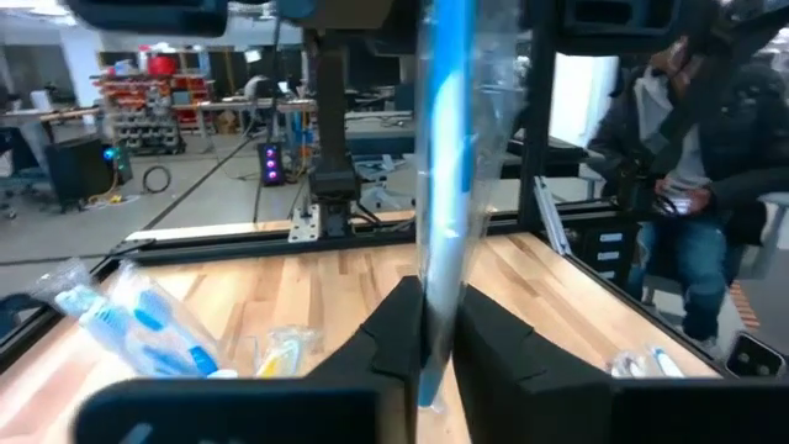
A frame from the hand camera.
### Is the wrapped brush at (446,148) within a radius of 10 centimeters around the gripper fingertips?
yes

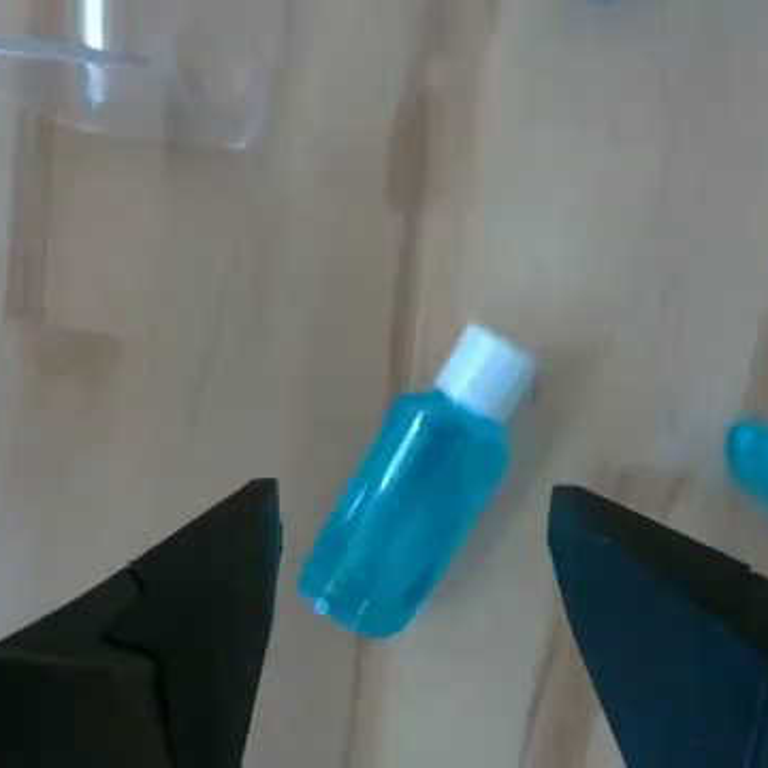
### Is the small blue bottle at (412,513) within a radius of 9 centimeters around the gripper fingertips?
yes

